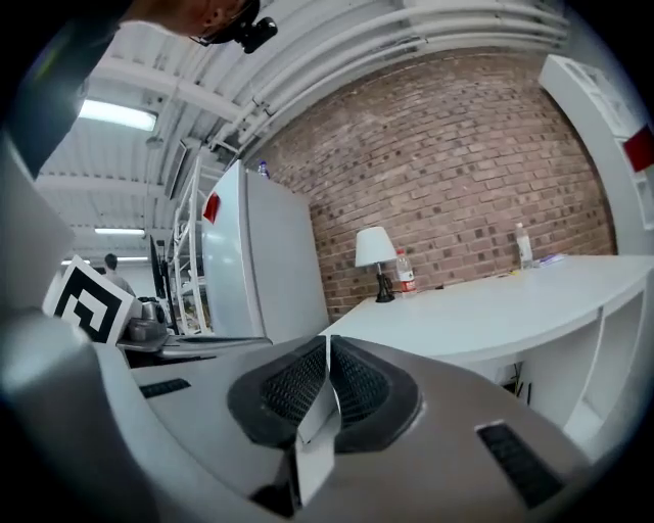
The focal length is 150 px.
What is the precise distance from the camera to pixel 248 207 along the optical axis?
0.62m

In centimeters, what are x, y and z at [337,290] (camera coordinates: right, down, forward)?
(6.8, 20.5, 101.2)

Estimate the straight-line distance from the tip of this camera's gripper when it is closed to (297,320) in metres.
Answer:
0.70

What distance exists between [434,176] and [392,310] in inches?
29.38

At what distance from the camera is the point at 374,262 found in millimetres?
653

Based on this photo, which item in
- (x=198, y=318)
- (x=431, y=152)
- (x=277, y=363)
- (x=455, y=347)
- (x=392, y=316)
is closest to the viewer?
(x=277, y=363)

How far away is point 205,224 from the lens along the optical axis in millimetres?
768

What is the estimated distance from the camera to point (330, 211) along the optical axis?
3.382ft

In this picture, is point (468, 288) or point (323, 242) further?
point (323, 242)

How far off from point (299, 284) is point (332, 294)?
303 millimetres

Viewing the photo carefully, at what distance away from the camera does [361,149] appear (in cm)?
89.7

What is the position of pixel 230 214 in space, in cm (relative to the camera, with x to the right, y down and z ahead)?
(-42.8, -20.3, 60.2)

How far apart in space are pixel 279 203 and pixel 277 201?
0.02 m

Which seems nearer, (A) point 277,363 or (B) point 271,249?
(A) point 277,363

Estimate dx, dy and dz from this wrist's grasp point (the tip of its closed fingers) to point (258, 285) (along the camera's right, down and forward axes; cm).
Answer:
(-27.5, 5.1, 48.5)

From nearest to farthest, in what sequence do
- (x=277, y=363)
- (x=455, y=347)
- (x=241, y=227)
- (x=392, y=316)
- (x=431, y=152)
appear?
(x=277, y=363)
(x=455, y=347)
(x=392, y=316)
(x=241, y=227)
(x=431, y=152)

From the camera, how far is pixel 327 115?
1.03 meters

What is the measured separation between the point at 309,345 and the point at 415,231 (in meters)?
0.85

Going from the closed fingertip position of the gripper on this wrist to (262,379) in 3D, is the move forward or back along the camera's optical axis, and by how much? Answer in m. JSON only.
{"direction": "back", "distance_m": 0.054}

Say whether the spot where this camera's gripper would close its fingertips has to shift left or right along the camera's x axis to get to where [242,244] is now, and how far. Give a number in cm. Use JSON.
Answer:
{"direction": "left", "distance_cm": 32.9}

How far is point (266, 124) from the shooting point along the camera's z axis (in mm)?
1168

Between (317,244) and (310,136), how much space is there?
0.96 metres

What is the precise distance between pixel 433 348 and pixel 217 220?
95.6cm

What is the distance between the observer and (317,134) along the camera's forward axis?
3.550 feet

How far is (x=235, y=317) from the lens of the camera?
1.956ft

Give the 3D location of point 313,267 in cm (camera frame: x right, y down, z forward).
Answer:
(-8.9, 4.5, 95.8)

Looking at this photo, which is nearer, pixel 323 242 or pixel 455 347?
pixel 455 347
